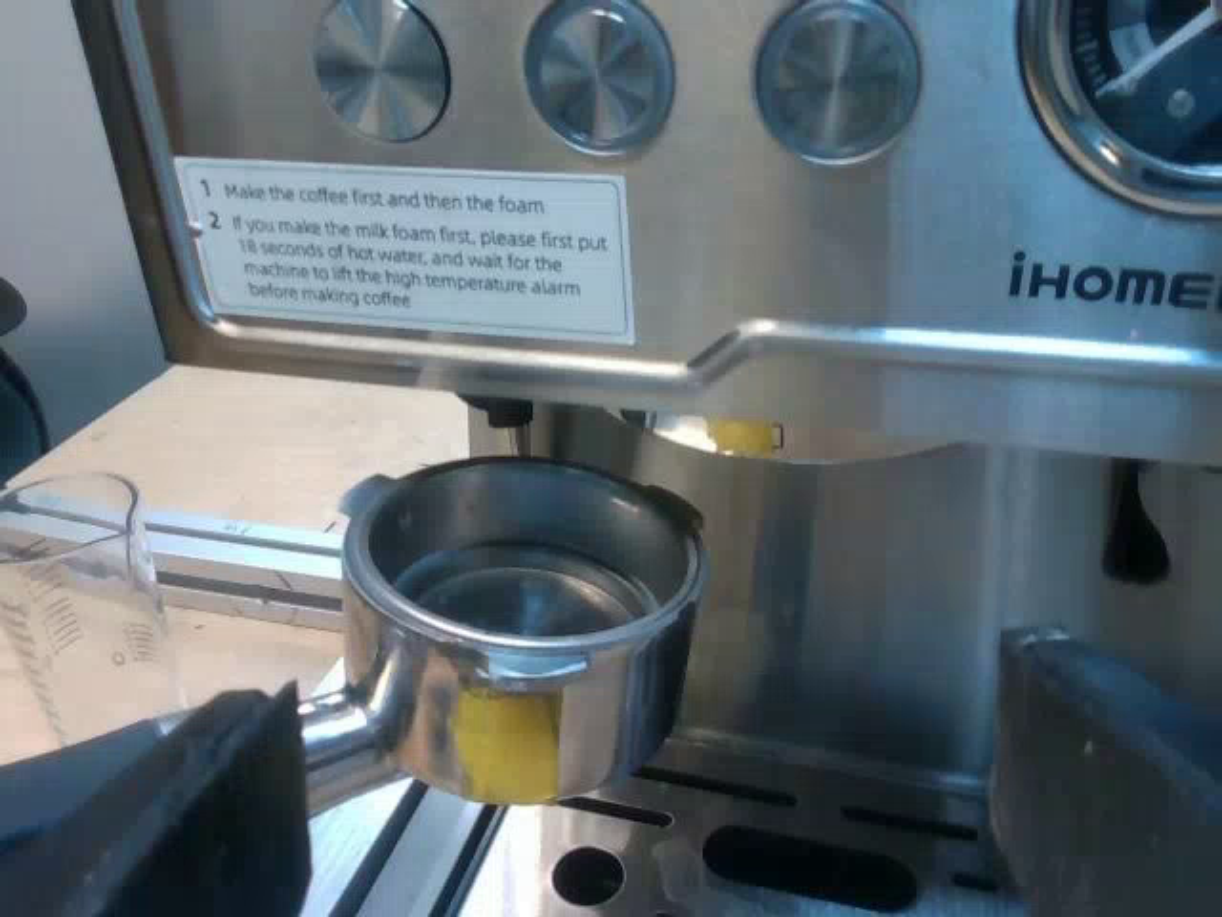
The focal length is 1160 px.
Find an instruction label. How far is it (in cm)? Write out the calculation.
Location: (411, 249)
Edge pixels: (401, 330), (408, 169)
Apparent size = sqrt((408 - 401)^2 + (330 - 169)^2) = 161 px
Actual size: about 2.5 cm
Distance = focal length * actual size / apparent size = 1160 * 2.5 / 161 = 18.0 cm
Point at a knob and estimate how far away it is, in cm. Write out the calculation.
Location: (598, 67)
Edge pixels: (526, 78), (674, 78)
Apparent size = 674 - 526 = 148 px
Actual size: about 2.0 cm
Distance = focal length * actual size / apparent size = 1160 * 2.0 / 148 = 15.7 cm
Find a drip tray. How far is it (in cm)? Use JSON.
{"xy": [764, 851], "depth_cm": 31.7}
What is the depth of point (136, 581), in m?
0.38
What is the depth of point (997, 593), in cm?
30.2
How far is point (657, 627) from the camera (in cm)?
18.2
